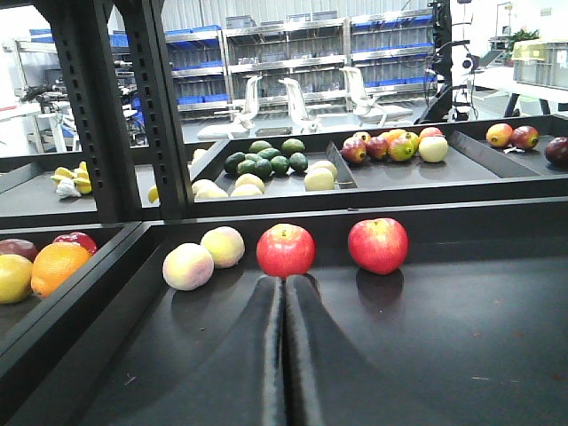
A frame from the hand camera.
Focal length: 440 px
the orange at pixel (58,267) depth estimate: 0.726m.
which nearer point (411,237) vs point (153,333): Point (153,333).
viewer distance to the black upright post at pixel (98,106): 0.849m.
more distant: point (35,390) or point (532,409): Point (35,390).
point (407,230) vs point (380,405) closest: Point (380,405).
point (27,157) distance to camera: 1.694m.
